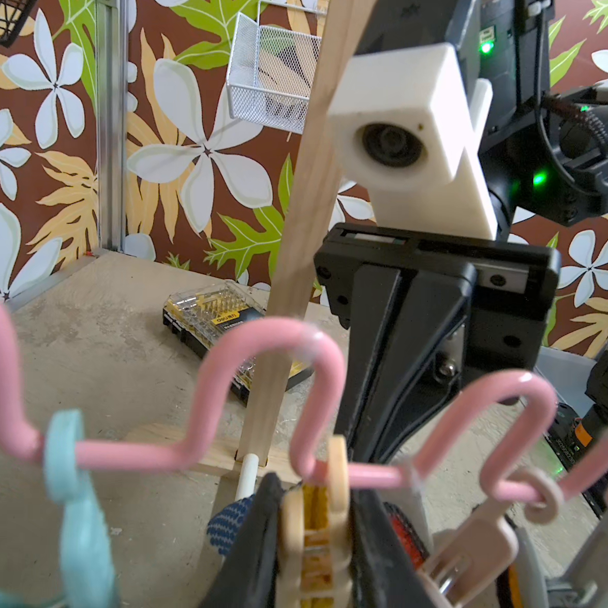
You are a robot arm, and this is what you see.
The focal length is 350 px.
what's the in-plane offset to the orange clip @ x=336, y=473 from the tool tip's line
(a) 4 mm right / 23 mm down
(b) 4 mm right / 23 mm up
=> (b)
